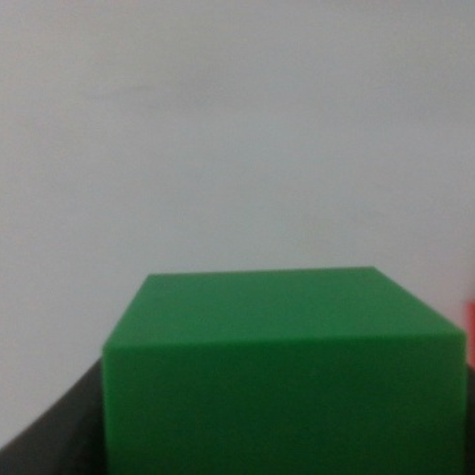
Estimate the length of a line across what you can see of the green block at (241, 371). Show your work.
Real size: about 5.6 cm
Endpoints: (103, 371), (465, 371)
Size in the image = 465 - 103 = 362 px
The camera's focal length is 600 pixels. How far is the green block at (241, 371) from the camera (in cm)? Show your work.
Distance = focal length * real size / size in the image = 600 * 5.6 / 362 = 9.3 cm
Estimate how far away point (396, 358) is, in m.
0.09
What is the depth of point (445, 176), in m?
0.29
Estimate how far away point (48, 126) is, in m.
0.25
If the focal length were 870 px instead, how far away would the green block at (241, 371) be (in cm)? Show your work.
Distance = focal length * real size / size in the image = 870 * 5.6 / 362 = 13.5 cm
